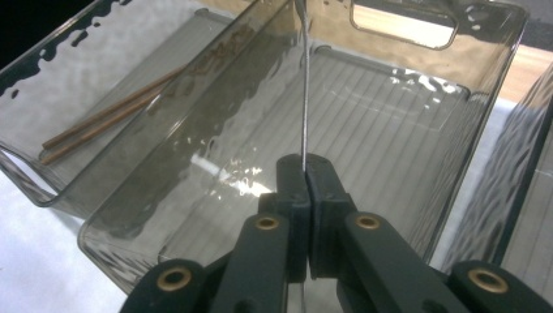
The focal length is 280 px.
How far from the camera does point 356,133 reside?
23.9 cm

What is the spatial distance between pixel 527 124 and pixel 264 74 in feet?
0.606

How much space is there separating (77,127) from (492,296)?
341 millimetres

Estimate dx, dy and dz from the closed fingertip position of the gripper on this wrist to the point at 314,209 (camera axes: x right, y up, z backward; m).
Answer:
(0.002, -0.008, 0.037)

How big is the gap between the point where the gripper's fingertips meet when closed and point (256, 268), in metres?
0.061

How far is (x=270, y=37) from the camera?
0.233 m

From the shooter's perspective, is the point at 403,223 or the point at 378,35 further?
the point at 378,35

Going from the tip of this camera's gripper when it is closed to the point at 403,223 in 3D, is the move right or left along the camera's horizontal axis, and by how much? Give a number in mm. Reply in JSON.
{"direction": "right", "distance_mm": 80}

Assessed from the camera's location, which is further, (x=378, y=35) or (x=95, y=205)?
(x=378, y=35)

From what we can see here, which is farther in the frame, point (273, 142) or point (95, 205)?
point (273, 142)

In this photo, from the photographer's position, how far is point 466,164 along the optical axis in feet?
0.440

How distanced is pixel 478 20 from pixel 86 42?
1.101 feet

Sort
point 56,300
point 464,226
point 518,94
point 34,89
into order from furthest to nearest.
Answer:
point 34,89 > point 518,94 > point 56,300 > point 464,226

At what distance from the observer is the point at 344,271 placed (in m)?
0.073

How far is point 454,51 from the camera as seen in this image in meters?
0.225

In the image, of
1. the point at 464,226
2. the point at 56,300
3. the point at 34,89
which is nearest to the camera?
the point at 464,226

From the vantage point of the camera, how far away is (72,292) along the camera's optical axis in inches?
8.33

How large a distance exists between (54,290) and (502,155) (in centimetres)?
33.0

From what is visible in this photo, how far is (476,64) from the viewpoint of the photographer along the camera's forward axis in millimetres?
224

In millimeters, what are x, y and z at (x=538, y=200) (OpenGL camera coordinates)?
(178, -30, -191)

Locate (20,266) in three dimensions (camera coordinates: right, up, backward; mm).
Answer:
(-207, -89, -229)

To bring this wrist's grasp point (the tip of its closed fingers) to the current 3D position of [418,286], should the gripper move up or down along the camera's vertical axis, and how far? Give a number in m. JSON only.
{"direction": "down", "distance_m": 0.016}

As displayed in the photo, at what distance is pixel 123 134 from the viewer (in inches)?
7.11

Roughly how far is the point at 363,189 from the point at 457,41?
0.446 feet

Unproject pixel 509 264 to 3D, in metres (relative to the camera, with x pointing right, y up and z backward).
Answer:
(0.145, -0.067, -0.174)

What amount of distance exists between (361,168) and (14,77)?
30.0 cm

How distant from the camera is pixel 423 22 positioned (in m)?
0.221
